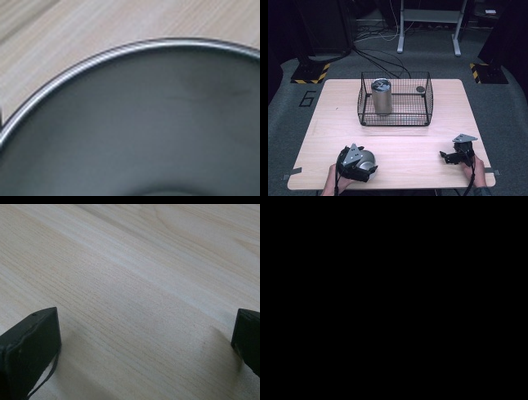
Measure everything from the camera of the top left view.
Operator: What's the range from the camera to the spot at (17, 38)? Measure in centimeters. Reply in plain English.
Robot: The spot at (17, 38) appears at a camera distance of 23.5 centimeters.
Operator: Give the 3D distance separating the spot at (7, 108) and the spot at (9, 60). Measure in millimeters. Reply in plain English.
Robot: distance from the spot at (7, 108) to the spot at (9, 60) is roughly 33 millimeters
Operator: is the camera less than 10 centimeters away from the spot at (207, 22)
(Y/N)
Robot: N
